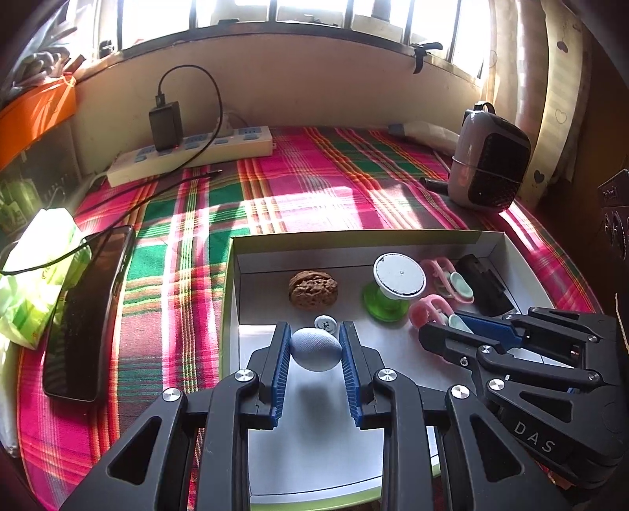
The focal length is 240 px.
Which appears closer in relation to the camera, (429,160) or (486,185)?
(486,185)

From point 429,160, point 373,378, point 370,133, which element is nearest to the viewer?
point 373,378

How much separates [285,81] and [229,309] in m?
0.41

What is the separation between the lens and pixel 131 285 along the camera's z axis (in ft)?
0.49

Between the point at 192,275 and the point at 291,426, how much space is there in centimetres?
12.4

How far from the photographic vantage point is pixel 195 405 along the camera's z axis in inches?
2.55

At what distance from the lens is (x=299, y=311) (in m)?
0.15

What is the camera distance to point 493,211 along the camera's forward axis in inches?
10.32

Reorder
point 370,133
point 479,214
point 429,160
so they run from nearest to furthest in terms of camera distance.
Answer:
point 479,214
point 429,160
point 370,133

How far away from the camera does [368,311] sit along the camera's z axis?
6.10 inches

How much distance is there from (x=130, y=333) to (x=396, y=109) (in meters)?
0.58

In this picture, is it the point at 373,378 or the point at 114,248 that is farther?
the point at 114,248

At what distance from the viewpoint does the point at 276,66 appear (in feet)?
1.02

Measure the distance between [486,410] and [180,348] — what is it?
6.16 inches

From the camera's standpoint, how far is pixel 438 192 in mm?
284

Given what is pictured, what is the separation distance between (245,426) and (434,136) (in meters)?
0.51

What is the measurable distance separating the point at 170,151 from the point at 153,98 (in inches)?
5.94

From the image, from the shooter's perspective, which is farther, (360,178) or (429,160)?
(429,160)

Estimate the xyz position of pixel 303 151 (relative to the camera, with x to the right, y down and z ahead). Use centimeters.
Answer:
(-1.6, -17.0, 32.7)

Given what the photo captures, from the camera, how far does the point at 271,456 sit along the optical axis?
0.09 meters

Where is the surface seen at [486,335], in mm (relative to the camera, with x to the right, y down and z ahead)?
(107, 42, 119)

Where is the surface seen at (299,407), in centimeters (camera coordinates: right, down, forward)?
(-0.8, 7.4, 11.2)

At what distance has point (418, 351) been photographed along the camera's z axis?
5.43 inches
